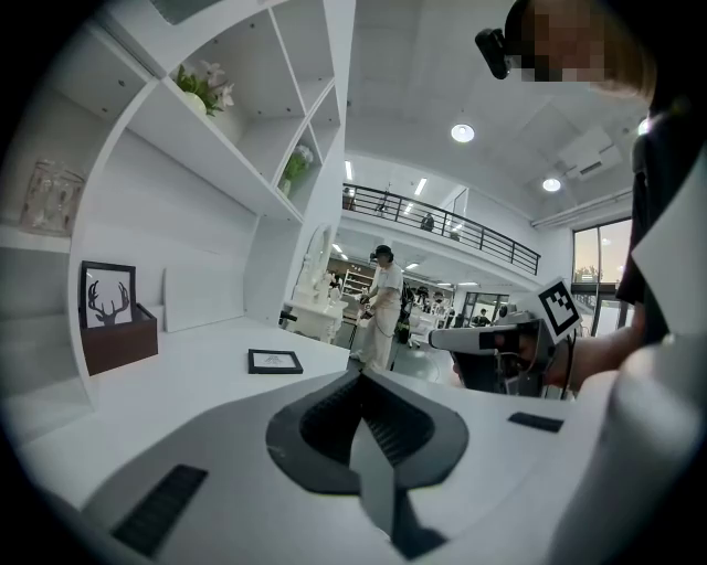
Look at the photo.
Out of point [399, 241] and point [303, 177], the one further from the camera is point [399, 241].
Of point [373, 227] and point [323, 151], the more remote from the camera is point [373, 227].
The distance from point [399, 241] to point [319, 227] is 9.7 feet.
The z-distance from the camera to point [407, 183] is 14.8 feet.
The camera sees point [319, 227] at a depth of 5.3 feet.
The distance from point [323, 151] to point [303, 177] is 0.6 feet.
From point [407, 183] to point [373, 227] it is 6.5 feet.
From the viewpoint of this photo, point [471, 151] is 10.1 feet away.
